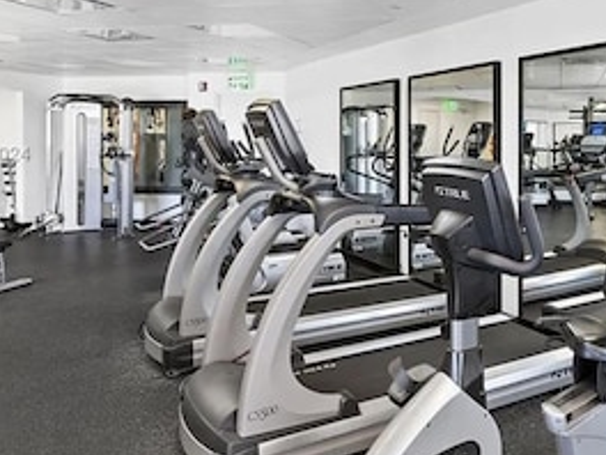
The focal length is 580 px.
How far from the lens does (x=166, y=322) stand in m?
4.26

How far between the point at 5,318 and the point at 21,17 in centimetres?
256

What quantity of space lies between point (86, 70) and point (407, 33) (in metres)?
6.31

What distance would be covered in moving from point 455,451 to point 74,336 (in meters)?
3.73

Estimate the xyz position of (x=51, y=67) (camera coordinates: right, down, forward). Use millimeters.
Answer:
(-3588, -2491, 10047)

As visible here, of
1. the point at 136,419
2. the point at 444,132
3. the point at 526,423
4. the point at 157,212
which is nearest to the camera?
the point at 526,423

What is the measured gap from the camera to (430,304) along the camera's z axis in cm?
467

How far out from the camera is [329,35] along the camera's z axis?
6.04 metres

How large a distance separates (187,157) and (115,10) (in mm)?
3398

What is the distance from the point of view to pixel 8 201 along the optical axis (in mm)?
9302

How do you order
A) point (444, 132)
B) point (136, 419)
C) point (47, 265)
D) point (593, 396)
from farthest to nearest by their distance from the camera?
1. point (47, 265)
2. point (444, 132)
3. point (136, 419)
4. point (593, 396)

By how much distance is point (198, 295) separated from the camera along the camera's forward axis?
419 cm

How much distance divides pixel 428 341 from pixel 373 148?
2956mm

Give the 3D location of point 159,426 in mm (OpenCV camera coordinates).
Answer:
(-634, 960, 3368)

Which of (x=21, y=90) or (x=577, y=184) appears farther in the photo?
(x=21, y=90)

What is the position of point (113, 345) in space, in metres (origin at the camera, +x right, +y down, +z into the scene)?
(-1.19, 0.77, 4.68)

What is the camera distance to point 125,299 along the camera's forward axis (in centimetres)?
593

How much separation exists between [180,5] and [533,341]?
378 cm

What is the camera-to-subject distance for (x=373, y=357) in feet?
12.5

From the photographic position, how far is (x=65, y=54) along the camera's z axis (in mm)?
8333

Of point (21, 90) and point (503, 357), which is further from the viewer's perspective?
point (21, 90)

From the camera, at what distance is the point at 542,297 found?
4.46 meters
